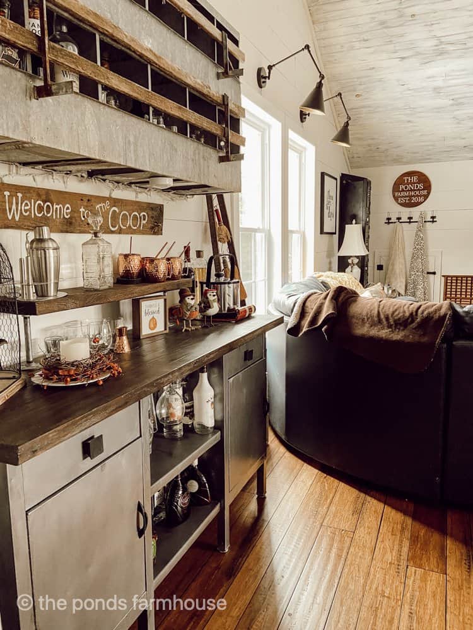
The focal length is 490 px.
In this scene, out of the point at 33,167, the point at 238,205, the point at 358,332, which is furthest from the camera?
the point at 238,205

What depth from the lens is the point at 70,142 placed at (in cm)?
130

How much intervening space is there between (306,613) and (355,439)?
3.33 ft

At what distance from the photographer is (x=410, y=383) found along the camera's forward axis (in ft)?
7.77

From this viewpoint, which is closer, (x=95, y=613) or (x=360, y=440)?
(x=95, y=613)

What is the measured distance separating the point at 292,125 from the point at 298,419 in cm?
242

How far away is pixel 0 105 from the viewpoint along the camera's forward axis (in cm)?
109

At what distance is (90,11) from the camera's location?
1314 millimetres

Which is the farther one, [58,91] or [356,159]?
[356,159]

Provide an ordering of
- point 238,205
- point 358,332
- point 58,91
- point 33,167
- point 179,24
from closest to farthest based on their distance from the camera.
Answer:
point 58,91, point 33,167, point 179,24, point 358,332, point 238,205

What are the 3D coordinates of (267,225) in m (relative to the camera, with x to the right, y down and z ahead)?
(0.24, -0.71, 3.85)

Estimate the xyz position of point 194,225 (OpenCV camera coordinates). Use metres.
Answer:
(-0.23, -0.49, 2.65)

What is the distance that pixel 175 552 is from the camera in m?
1.73

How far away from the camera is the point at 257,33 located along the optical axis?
3.23 m

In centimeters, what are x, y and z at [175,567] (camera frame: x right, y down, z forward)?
(-24, 102, 196)

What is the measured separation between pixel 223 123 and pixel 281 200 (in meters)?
1.64

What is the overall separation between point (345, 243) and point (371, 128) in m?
1.39

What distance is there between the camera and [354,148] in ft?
19.5

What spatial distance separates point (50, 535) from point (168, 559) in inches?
27.8

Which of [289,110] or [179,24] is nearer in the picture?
[179,24]

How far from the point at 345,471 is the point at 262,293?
1659 millimetres

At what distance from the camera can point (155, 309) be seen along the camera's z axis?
205 centimetres

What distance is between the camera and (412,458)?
241 cm
